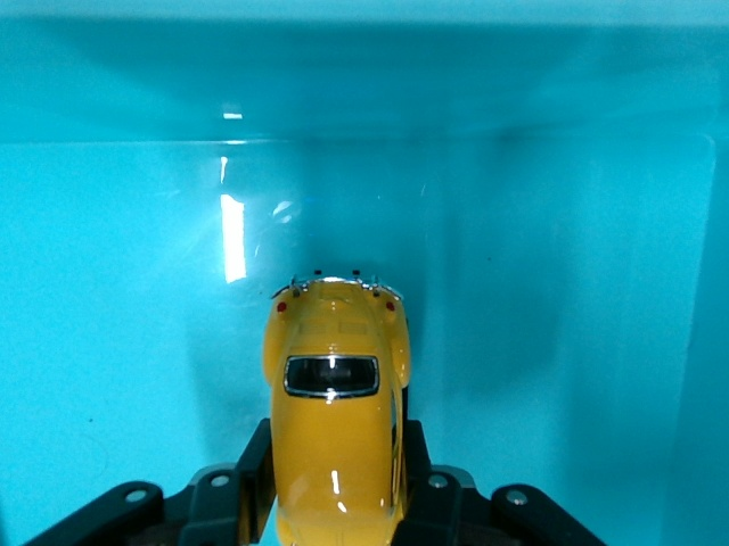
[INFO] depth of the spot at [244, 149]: 15.4 cm
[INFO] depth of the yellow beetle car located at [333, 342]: 12.0 cm
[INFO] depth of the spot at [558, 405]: 18.8 cm
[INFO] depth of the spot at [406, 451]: 13.6 cm
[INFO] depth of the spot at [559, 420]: 19.0 cm
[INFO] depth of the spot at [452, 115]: 13.9 cm
